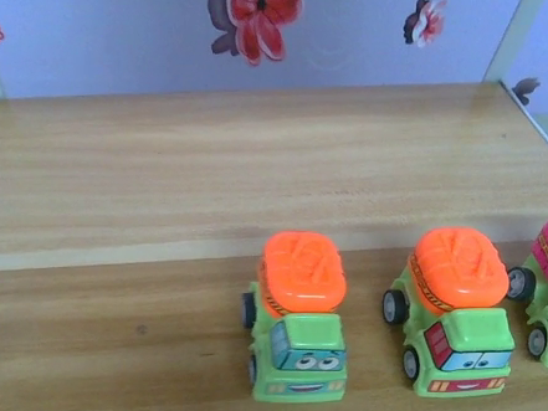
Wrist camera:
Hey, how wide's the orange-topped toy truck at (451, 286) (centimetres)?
3.8 centimeters

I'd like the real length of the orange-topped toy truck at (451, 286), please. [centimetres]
5.5 centimeters

